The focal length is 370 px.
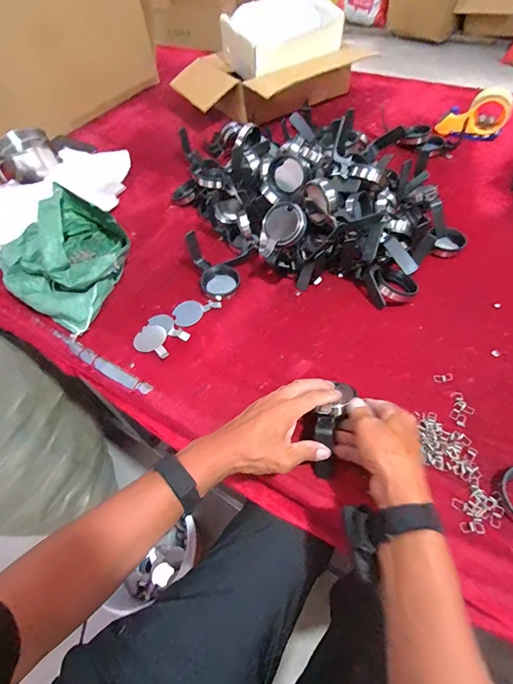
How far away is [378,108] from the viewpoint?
1.130 m

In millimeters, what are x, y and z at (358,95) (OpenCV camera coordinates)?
(321, -774, 1173)

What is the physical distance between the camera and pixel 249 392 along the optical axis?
579 mm

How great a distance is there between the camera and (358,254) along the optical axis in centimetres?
66.4

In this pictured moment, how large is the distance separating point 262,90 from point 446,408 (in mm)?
930

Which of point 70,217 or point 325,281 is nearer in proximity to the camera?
point 325,281

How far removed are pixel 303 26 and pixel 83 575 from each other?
4.462 ft

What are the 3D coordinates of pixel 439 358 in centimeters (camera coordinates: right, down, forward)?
(28.7, 2.5, 58.5)

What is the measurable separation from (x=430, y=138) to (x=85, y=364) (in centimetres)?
96.5

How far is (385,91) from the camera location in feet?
3.934

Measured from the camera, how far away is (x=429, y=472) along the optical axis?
1.589 ft

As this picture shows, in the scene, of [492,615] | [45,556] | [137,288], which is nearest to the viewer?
[45,556]

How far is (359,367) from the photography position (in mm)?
589

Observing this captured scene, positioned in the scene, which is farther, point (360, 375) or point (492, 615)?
point (360, 375)

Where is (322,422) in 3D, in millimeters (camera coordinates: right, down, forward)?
(86, 104, 485)

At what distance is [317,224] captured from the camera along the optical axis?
63.6 cm

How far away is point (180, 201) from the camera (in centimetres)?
87.4

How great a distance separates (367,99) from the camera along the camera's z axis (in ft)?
3.807

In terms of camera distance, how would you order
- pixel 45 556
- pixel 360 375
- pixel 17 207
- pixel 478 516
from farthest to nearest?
pixel 17 207, pixel 360 375, pixel 478 516, pixel 45 556

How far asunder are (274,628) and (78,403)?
808 mm

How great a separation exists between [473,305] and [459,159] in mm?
477

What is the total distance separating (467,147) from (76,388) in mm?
1202

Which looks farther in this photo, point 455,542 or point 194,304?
point 194,304
